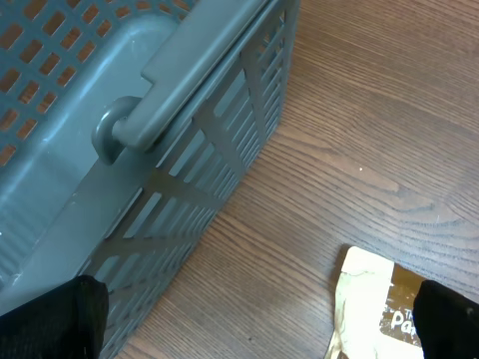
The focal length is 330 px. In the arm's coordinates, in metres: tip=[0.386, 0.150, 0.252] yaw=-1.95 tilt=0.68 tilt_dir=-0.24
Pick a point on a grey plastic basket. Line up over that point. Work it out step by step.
Grey plastic basket: pixel (152, 111)
Spot straight below the gripper: (282, 263)
Error right in the image ≈ -0.035 m
Error up in the image ≈ 0.058 m
Image right, in the arm's axes = (cos(yaw), sin(yaw)) = (cos(-1.95), sin(-1.95)) = (-0.370, -0.929)
Image up, in the arm's axes = (-sin(yaw), cos(yaw)) = (0.929, -0.370)
Move = error right × image right + error up × image up = -0.035 × (-0.370, -0.929) + 0.058 × (0.929, -0.370) = (0.067, 0.011) m
New position = tip + move = (0.386, 0.150) + (0.067, 0.011) = (0.453, 0.161) m
Distance to move = √(0.067² + 0.011²) = 0.068 m
Lined up before moving (within 0.02 m)? 0.068 ≥ 0.02, so no
